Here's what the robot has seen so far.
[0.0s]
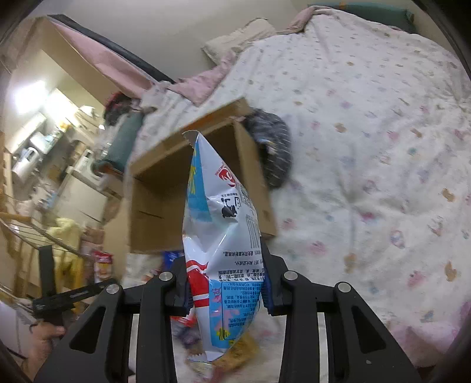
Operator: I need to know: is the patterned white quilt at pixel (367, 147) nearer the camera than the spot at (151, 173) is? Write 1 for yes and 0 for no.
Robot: 1
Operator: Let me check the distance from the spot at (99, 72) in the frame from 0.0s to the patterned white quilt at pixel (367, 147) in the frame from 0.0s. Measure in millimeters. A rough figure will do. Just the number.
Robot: 1356
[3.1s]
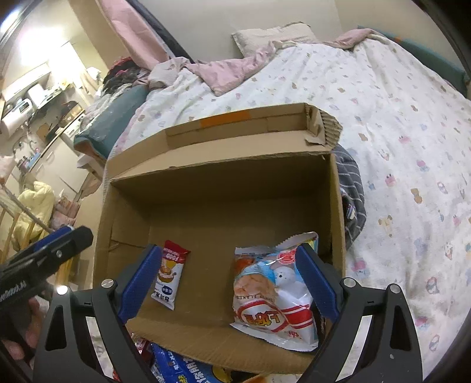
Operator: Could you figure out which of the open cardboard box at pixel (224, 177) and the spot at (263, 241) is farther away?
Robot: spot at (263, 241)
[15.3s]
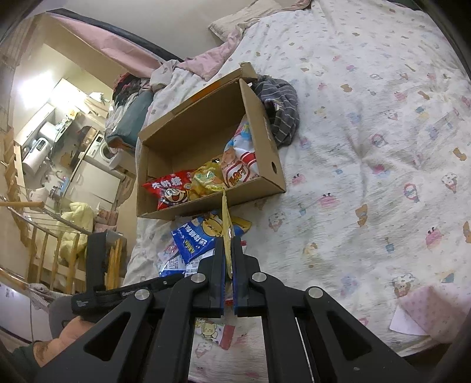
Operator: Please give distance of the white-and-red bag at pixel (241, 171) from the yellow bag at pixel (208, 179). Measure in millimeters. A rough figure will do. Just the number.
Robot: 71
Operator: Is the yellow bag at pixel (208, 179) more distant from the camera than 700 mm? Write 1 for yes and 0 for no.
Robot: 0
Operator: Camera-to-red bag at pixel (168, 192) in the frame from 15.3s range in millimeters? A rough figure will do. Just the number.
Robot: 327
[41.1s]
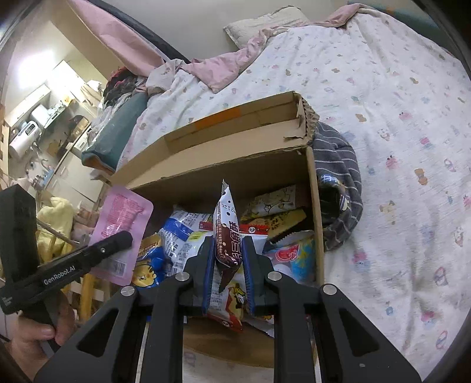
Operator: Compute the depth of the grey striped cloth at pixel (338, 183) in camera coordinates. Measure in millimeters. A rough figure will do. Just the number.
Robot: 175
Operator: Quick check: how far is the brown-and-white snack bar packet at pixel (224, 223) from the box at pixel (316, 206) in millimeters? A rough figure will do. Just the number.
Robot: 65
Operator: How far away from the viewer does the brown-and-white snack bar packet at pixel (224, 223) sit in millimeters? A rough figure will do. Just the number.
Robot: 115
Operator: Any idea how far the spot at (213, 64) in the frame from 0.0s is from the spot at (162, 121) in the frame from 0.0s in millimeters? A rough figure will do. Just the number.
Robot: 1033
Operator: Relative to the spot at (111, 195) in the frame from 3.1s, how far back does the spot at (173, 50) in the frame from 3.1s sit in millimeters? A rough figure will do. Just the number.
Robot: 542
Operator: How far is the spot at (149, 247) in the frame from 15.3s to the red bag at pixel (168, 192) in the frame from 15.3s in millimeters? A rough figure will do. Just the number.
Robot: 183
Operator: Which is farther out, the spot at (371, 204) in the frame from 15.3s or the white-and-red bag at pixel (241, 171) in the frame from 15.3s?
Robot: white-and-red bag at pixel (241, 171) in the frame from 15.3s
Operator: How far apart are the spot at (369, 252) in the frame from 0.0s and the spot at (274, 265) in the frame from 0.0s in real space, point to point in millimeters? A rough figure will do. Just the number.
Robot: 184
